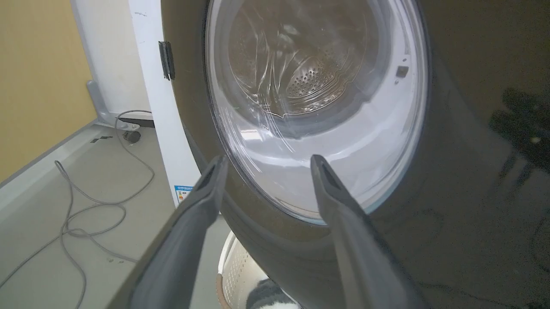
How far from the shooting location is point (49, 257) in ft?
1.684

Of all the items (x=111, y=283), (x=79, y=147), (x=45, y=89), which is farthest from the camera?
(x=79, y=147)

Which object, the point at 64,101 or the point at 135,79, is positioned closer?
the point at 64,101

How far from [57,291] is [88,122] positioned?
2.308ft

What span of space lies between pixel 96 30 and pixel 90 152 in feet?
1.649

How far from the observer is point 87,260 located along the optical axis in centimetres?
51.9

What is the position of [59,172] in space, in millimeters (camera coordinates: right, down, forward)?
(-819, 91, 770)

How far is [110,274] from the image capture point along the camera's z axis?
1.635 ft

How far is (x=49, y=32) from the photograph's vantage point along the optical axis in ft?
2.192

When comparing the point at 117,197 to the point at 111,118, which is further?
the point at 111,118

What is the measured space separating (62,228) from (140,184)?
239 millimetres

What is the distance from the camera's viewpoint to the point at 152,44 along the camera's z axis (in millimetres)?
363

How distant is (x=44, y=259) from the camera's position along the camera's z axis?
507 mm

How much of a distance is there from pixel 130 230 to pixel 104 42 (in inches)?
30.02

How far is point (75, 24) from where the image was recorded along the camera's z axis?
755 millimetres

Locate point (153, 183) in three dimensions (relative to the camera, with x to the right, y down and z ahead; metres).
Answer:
(-0.434, 0.127, 0.758)

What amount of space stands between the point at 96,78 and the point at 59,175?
0.443 metres

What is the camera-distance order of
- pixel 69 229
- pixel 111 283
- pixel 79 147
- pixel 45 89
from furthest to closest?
1. pixel 79 147
2. pixel 45 89
3. pixel 69 229
4. pixel 111 283

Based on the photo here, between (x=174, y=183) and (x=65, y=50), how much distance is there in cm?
70.8

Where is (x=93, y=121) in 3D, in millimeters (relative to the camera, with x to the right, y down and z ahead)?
(-812, -125, 927)

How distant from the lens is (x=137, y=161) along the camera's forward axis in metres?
0.853

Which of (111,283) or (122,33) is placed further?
(122,33)

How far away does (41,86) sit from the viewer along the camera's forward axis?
67.8 centimetres
